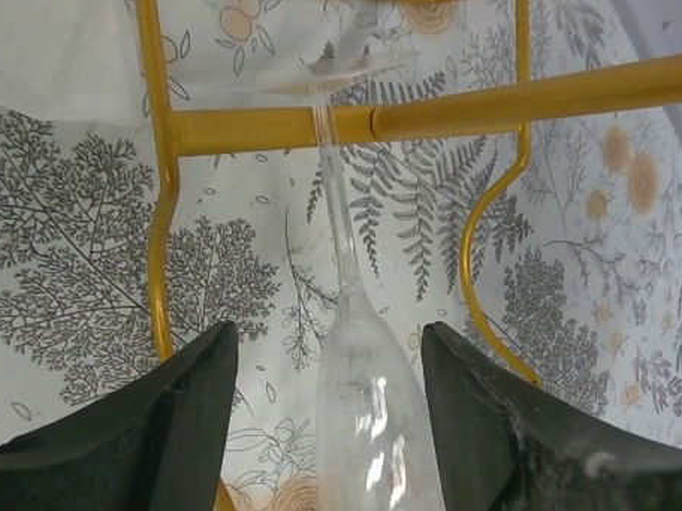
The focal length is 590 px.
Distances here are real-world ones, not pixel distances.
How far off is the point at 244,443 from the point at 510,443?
0.166m

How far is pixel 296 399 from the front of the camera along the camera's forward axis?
23.7 cm

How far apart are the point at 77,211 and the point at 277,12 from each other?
10.4 centimetres

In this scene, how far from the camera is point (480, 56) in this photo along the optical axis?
0.285 metres

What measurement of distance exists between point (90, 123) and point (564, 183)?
0.840 ft

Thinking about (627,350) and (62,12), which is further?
(627,350)

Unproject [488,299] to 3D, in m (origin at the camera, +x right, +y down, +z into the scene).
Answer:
(0.076, 0.023, 0.302)

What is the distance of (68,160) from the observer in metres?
0.179

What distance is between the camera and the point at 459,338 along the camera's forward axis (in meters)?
0.128

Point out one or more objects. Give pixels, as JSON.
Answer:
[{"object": "clear wine glass", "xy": [367, 490]}]

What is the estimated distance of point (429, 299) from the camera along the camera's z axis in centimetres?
27.7

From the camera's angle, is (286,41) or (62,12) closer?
(62,12)

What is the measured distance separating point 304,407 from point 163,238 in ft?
0.333

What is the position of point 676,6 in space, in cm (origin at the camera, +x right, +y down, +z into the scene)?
(21.6, -16.1, 37.7)

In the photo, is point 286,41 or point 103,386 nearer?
point 103,386

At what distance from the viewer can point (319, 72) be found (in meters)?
0.229

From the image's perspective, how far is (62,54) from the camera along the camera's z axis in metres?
0.150

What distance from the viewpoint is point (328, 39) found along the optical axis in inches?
9.15
